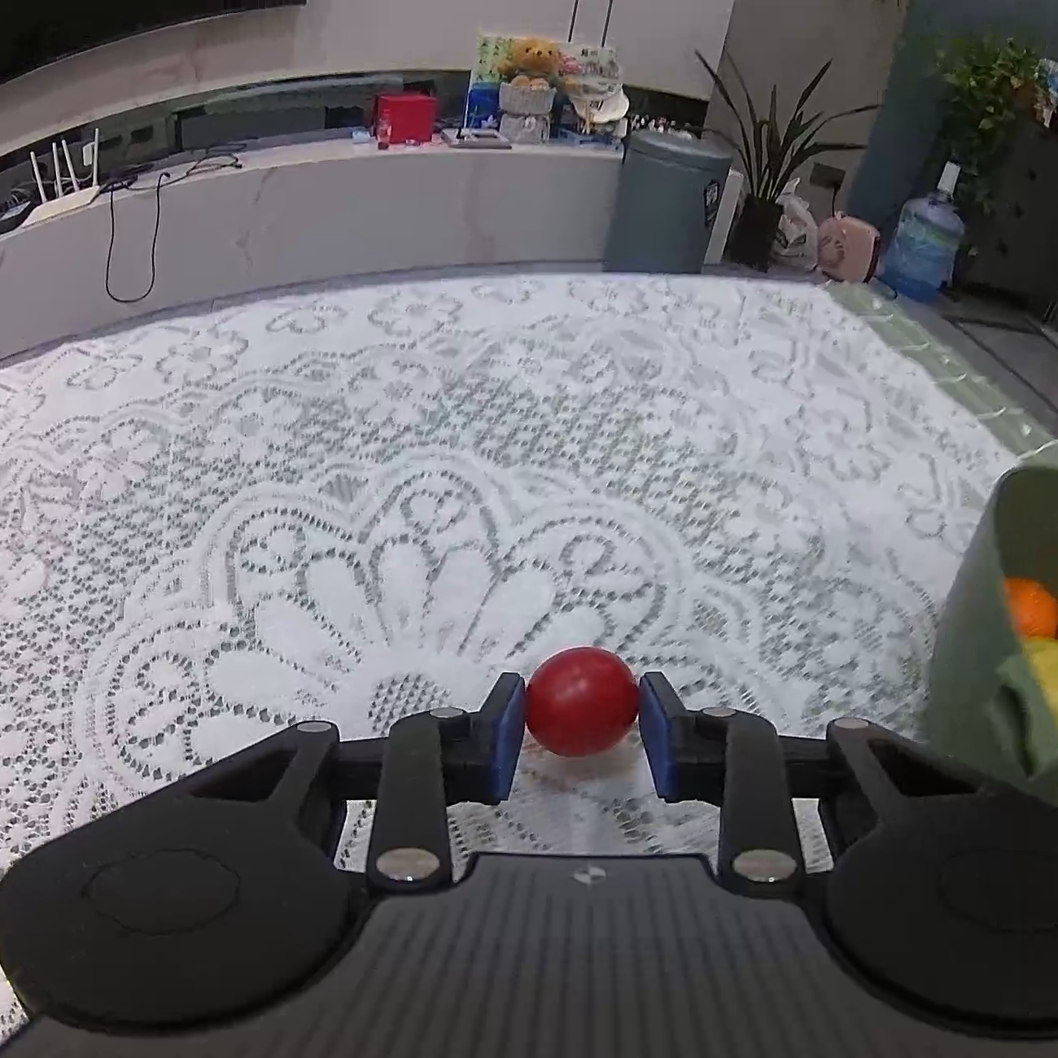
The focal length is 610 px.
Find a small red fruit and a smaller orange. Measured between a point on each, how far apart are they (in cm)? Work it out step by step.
Small red fruit: at (583, 699), depth: about 14.5 cm
Smaller orange: at (1034, 611), depth: about 19.3 cm
Gap in the image plane: about 17.9 cm
Depth gap = 19.3 - 14.5 = 4.8 cm
Straight-line distance = sqrt(gap in the image plane^2 + depth gap^2) = sqrt(17.9^2 + 4.8^2) = 18.5 cm
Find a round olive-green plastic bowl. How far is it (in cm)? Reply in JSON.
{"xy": [1048, 523], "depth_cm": 21.5}
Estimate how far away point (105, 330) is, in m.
1.018
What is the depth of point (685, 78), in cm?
140.8
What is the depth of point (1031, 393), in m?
1.643
